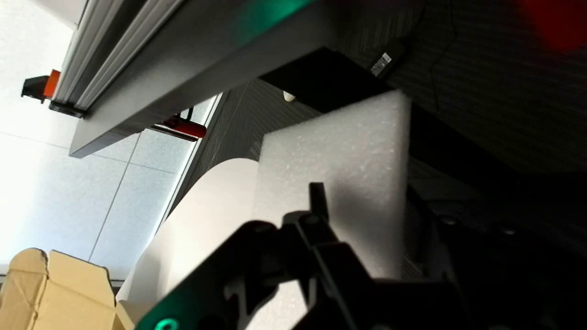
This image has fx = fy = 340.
Prompt: Estimate how far point (422,19) lies from the foam seen at (312,156) in the physical scene.
Response: 1181 mm

Prompt: Estimate how far point (538,170) lies from point (146,243) in the physical scene.
Response: 2839 mm

Prompt: Estimate how far point (58,184) lies from point (193,181) in the physical scene.
Response: 882 mm

Prompt: Estimate how far point (184,24) lies from point (164,59) in the physical scene.
Response: 25 mm

Prompt: How far is the foam seen at (312,156) from me, looking through this camera?
Response: 180 mm

Prompt: Which is nearer in depth, point (146,243) or point (538,170)?
Response: point (538,170)

Prompt: Say the depth of point (184,24).
Response: 168 mm

Prompt: Which is closest to the camera between point (58,184) and point (164,59)?
Response: point (164,59)

